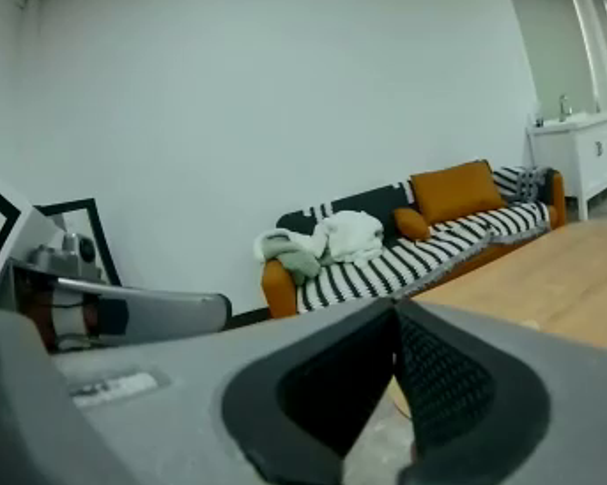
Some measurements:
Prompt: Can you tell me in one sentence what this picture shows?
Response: A robot gripper is in the foreground of a white-walled room, with a wooden surface on the right, a sofa covered in striped fabric and cushions by the wall, and a white sink cabinet in the far corner.

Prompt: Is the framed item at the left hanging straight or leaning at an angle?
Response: It looks tilted at an angle.

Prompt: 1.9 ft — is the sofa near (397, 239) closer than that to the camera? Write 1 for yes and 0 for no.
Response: 0

